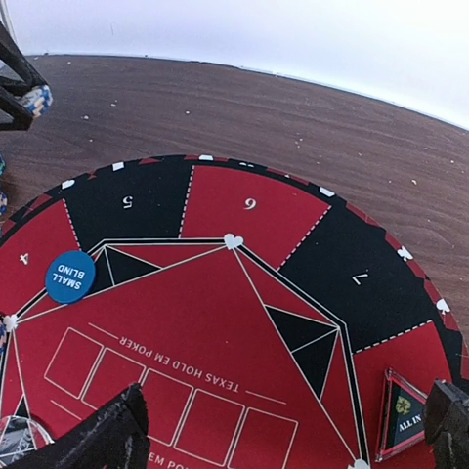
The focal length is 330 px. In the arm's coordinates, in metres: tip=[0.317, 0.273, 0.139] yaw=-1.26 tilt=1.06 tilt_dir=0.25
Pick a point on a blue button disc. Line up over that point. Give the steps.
Blue button disc: at (69, 278)
Where the gripper would land: (271, 428)
Gap right in the picture ≈ -0.168 m
Gap up in the picture ≈ 0.098 m
Picture right, in the arm's axes = (cos(yaw), sin(yaw)) = (cos(-1.26), sin(-1.26)) = (0.306, -0.952)
Picture up, in the arm's axes = (-sin(yaw), cos(yaw)) = (0.952, 0.306)
Move = gap right × picture right + gap up × picture up = -0.168 × (0.306, -0.952) + 0.098 × (0.952, 0.306) = (0.042, 0.190) m
Target = tip + move = (0.317, 0.273) + (0.042, 0.190) = (0.359, 0.463) m
Distance to move = √(0.042² + 0.190²) = 0.195 m
Already lined up (within 0.02 m)? 0.195 ≥ 0.02, so no
